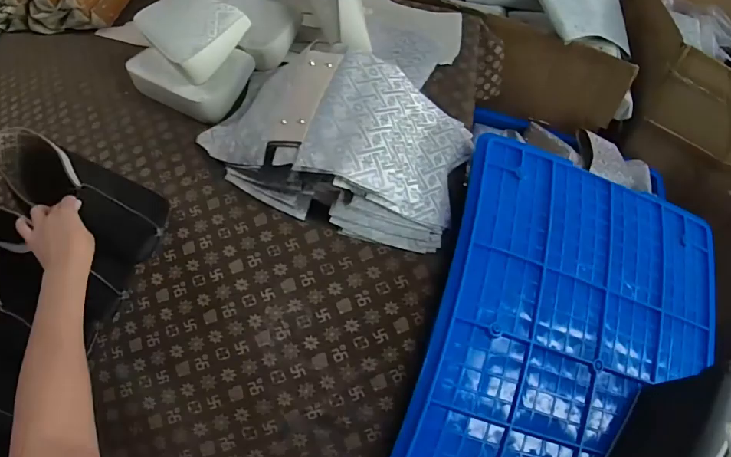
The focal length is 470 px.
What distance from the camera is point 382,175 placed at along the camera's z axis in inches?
28.58

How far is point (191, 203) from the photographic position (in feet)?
2.597

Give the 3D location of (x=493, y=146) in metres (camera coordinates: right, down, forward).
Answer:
(0.234, -0.144, 0.816)

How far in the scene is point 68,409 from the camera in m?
0.311

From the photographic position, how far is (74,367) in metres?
0.356

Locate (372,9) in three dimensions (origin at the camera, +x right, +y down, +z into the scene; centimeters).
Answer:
(4.6, -52.3, 106.3)

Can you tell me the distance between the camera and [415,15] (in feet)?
3.461

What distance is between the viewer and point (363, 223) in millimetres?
767

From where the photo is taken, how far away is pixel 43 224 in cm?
46.5

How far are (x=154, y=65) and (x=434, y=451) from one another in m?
0.865

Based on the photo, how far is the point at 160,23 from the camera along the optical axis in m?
0.828

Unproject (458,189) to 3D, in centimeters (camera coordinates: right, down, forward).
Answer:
(16.8, -6.8, 83.1)

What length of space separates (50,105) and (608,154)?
4.954 ft

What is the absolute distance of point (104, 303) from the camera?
2.243 feet

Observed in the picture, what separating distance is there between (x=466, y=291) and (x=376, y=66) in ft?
1.349
